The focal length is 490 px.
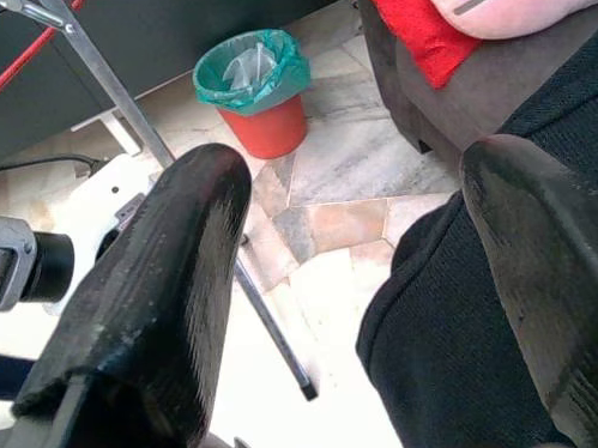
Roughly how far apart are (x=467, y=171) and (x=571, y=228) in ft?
0.113

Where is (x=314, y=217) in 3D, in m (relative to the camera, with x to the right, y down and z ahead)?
(0.030, -0.013, 0.910)

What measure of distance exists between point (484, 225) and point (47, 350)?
73mm

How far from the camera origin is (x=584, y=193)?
6.8 centimetres

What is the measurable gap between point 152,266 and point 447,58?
0.590m

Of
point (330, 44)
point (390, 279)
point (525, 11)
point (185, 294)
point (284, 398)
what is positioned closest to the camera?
point (185, 294)

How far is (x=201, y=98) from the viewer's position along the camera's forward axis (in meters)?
0.903

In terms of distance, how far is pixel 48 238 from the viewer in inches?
12.12

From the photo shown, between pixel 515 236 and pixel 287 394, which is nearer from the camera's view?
pixel 515 236

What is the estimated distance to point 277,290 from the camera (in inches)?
34.64

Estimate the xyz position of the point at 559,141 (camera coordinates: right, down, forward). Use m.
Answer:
(0.063, -0.020, 0.113)

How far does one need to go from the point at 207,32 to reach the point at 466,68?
607mm

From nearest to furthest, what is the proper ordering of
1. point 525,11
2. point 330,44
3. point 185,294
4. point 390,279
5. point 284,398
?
point 185,294 → point 390,279 → point 525,11 → point 284,398 → point 330,44

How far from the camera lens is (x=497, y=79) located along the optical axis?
539mm

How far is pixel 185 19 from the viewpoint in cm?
96.3

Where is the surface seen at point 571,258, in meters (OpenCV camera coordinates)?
(0.036, 0.005, 0.063)

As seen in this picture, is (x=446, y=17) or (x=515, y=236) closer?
(x=515, y=236)

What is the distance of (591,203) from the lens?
0.066 metres

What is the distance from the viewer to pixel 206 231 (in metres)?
0.071

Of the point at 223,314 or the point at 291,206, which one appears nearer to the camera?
the point at 223,314

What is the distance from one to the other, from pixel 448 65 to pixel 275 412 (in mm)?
606

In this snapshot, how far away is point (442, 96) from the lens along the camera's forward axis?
0.606 m

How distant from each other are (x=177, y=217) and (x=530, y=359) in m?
0.058
